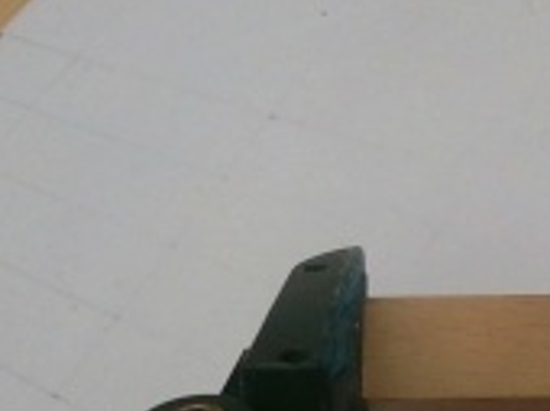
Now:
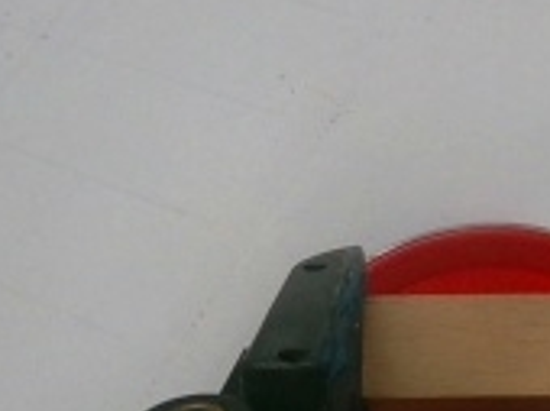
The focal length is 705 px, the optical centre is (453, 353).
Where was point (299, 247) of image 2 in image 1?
hidden
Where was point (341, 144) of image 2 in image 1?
[437, 258]
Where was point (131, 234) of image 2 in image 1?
hidden
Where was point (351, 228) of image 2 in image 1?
hidden
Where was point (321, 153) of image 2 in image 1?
[423, 265]
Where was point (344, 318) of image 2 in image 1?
on the gripper
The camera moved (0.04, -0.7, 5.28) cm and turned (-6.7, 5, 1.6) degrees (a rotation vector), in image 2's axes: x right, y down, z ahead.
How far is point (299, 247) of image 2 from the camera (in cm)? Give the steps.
Match in image 1: hidden, so can't triangulate
Depth ≈ 14.6 cm
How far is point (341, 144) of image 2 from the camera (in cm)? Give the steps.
Match in image 1: (437, 258)
Lens distortion: small
Corrected for the turn = (437, 258) rotated by (6.7, -5, -1.6) degrees = (370, 173)
Shift in x = 370 − 341 = 29 px
Pixels from centre = 370 − 453 = -83 px
Depth = (focal length × move right − pixels from centre × move ahead) ÷ shift = (705 × 0.04 − (-83) × 5.28) ÷ 29 = (28.2 − (-438.24)) ÷ 29 = 466.44 ÷ 29 = 16.1 cm
